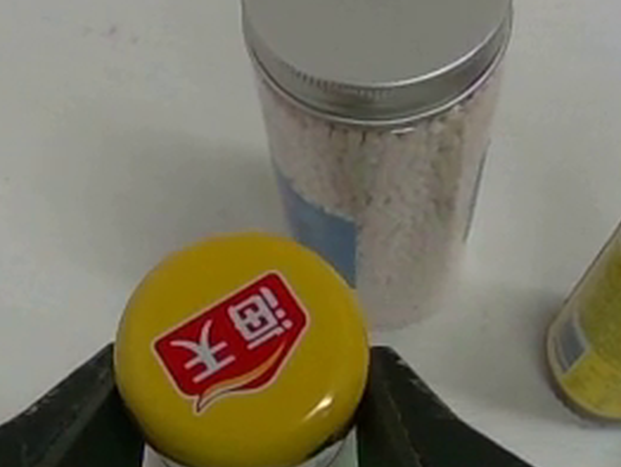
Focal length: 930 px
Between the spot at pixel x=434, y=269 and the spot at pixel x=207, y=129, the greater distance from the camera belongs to the spot at pixel x=207, y=129.
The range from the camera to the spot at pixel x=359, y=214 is 24 centimeters.
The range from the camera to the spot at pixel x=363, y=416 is 12 centimeters.
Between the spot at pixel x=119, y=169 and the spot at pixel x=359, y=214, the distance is 14 centimeters.
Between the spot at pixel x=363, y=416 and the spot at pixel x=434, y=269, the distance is 16 centimeters.
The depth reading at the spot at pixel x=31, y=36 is 38 centimeters.
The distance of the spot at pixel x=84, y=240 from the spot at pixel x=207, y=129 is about 6 centimeters.
